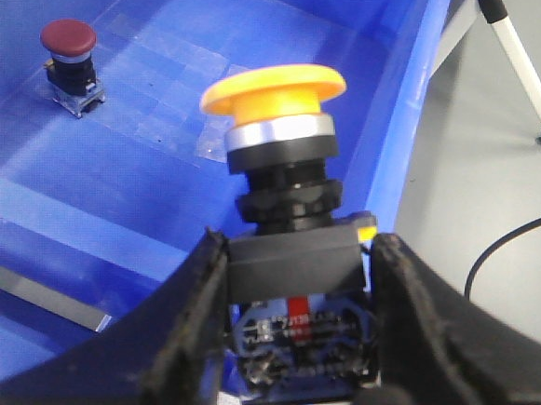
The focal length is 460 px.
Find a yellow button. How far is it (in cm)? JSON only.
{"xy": [272, 92], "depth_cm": 11.1}
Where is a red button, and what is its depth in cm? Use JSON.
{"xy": [69, 37], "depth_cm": 34.8}
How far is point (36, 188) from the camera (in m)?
0.353
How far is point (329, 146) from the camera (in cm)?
11.6
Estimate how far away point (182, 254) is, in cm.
18.4
